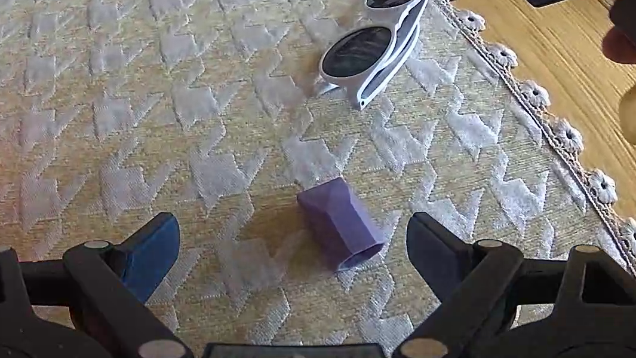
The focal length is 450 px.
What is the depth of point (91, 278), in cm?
7.8
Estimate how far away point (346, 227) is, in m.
0.168
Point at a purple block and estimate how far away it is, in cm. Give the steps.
Position in the image: (346, 236)
Edge pixels: (313, 236), (367, 209)
Apparent span = √((367 − 313)² + (236 − 209)²) = 60 px
True span ≈ 2.4 cm
Depth = focal length × true span ÷ apparent span = 450 × 2.4 ÷ 60 = 18.0 cm
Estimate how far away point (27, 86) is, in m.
0.226
